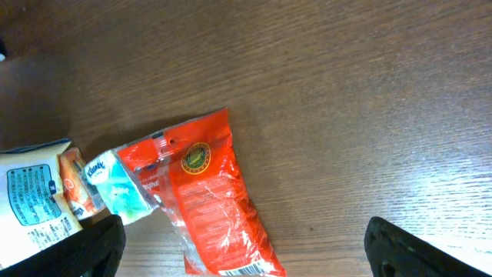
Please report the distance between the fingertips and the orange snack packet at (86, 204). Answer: 0.245 m.
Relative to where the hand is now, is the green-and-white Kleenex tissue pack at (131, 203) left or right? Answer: Left.
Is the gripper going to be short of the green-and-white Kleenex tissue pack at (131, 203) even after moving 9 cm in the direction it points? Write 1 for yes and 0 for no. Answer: 1
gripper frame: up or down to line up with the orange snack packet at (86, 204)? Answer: Down.
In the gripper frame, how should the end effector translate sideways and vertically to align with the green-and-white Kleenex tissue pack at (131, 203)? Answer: 0.108 m left, then 0.085 m down.
